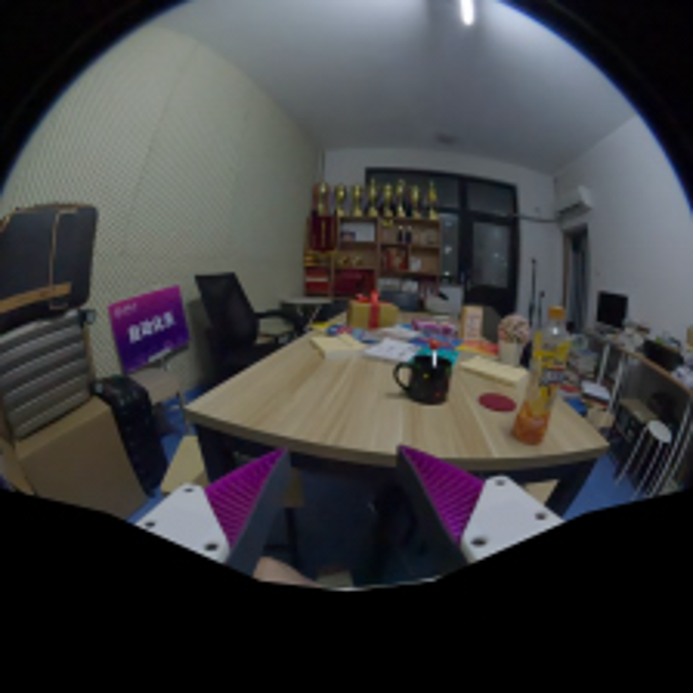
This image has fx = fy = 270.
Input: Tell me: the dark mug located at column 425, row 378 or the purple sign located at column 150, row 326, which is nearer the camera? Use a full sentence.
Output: When the dark mug located at column 425, row 378 and the purple sign located at column 150, row 326 are compared by distance to the camera, the closer is the dark mug.
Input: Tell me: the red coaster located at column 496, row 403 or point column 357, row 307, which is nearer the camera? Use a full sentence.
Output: When the red coaster located at column 496, row 403 and point column 357, row 307 are compared by distance to the camera, the closer is the red coaster located at column 496, row 403.
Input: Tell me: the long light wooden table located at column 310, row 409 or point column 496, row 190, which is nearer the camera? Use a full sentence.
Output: When the long light wooden table located at column 310, row 409 and point column 496, row 190 are compared by distance to the camera, the closer is the long light wooden table located at column 310, row 409.
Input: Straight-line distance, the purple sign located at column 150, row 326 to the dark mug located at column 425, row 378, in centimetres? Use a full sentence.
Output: The vector from the purple sign located at column 150, row 326 to the dark mug located at column 425, row 378 has a length of 155 centimetres.
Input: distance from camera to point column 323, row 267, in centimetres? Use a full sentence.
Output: The camera sees point column 323, row 267 at a depth of 362 centimetres.
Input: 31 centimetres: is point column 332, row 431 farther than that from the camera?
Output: Yes
